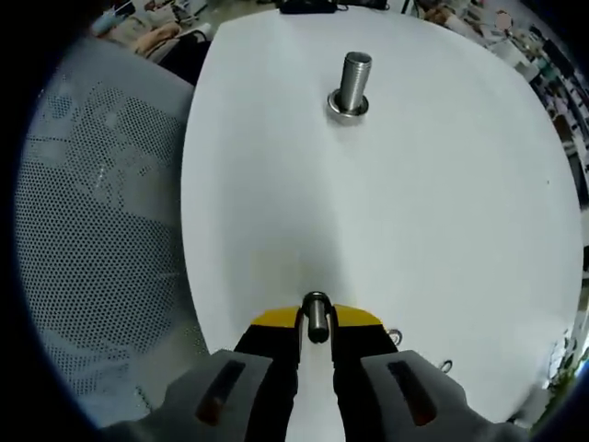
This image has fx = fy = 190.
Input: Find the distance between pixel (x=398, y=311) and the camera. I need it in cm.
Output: 13.4
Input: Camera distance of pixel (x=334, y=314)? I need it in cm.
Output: 9.6
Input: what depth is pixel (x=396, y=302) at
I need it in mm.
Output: 135
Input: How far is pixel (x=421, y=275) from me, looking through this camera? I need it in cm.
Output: 13.8
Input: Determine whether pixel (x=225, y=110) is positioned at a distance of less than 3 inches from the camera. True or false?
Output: false
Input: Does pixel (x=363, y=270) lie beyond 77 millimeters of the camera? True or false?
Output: true
